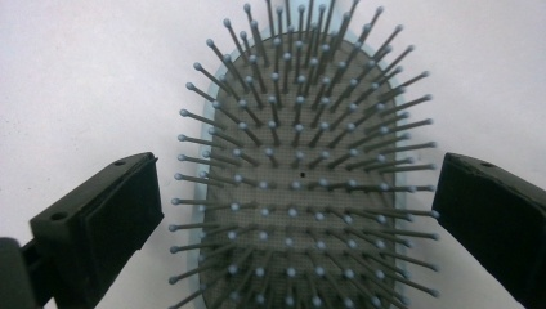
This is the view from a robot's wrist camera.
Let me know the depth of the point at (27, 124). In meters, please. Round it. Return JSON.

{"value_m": 0.11}

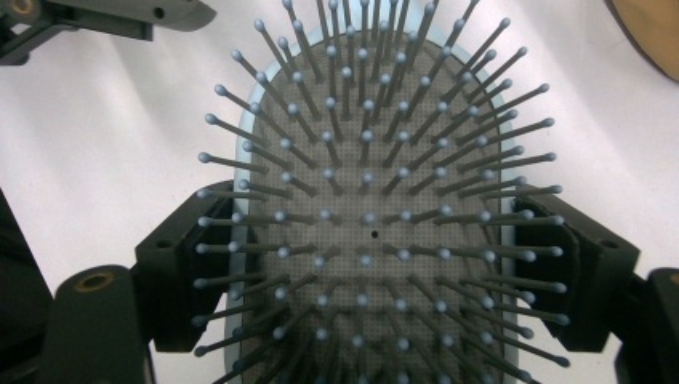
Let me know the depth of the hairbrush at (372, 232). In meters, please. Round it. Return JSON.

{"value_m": 0.07}

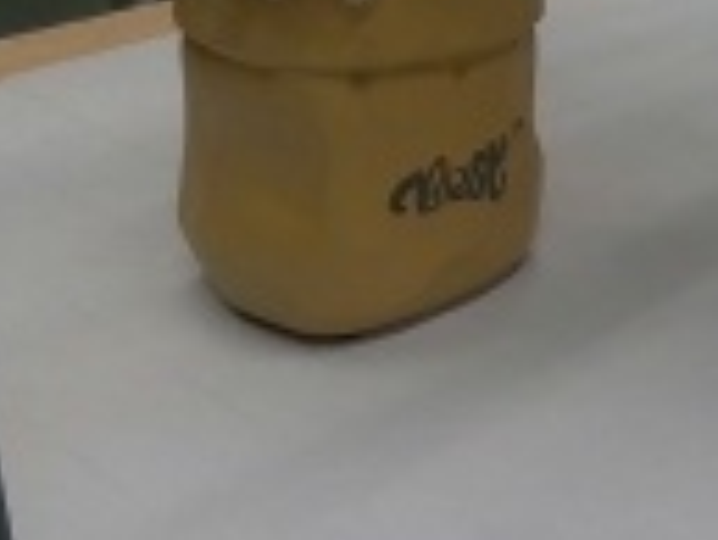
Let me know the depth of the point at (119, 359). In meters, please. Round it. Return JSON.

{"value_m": 0.27}

